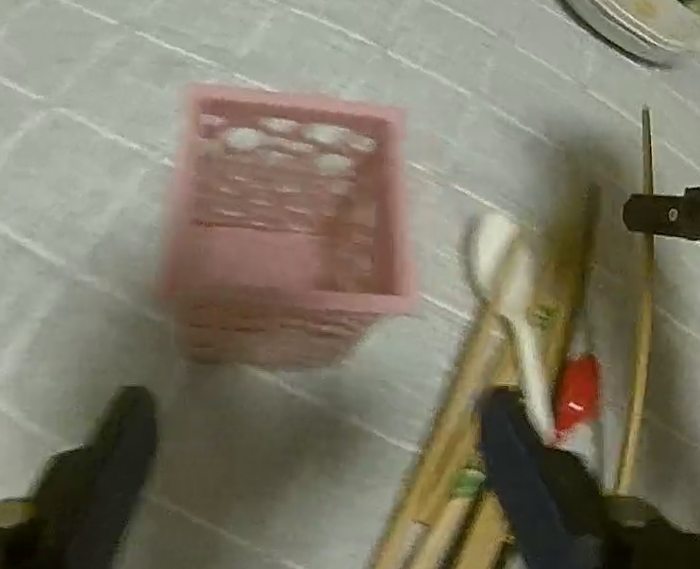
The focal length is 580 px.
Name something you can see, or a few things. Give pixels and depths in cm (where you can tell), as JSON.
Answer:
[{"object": "white spoon", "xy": [511, 281], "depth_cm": 30.2}, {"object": "pink slotted basket", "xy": [290, 234], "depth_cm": 27.7}, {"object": "red-handled utensil", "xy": [579, 390], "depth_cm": 28.9}, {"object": "stick", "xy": [645, 302]}]

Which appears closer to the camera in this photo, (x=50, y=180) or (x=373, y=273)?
(x=373, y=273)

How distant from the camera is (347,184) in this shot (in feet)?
0.759

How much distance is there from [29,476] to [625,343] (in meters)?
0.317

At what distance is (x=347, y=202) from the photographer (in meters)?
0.234

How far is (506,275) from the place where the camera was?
30.2 cm

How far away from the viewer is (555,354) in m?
0.293

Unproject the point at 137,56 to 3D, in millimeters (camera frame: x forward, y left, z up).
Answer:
(299, 122, 131)

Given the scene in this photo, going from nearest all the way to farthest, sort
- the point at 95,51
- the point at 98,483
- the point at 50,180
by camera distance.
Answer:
the point at 98,483 → the point at 50,180 → the point at 95,51

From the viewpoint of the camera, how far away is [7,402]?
0.713 ft

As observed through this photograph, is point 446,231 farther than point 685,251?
No

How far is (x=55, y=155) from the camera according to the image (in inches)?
10.39

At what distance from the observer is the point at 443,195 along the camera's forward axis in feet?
1.039

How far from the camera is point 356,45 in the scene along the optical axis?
1.125 ft

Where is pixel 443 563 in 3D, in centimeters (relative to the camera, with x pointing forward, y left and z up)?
(24.1, -4.4, -12.7)

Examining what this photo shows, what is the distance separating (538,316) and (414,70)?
170 millimetres

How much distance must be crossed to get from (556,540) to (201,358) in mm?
188

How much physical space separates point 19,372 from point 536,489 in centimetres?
22.1
